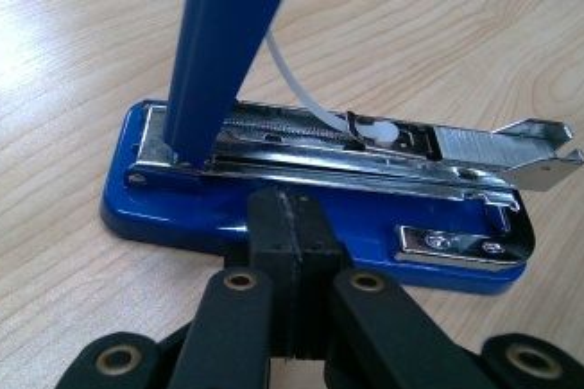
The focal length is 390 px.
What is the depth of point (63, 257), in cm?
10.8
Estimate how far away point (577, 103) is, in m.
0.194
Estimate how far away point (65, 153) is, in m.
0.127
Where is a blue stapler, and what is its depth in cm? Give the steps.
Position in the image: (418, 194)
Edges: (132, 107), (559, 179)
Span in the image = sqrt((559 - 132)**2 + (179 - 107)**2) = 433 px
True span ~ 13.0 cm
Distance from the camera = focal length * true span / span in the image = 390 * 13.0 / 433 = 11.7 cm
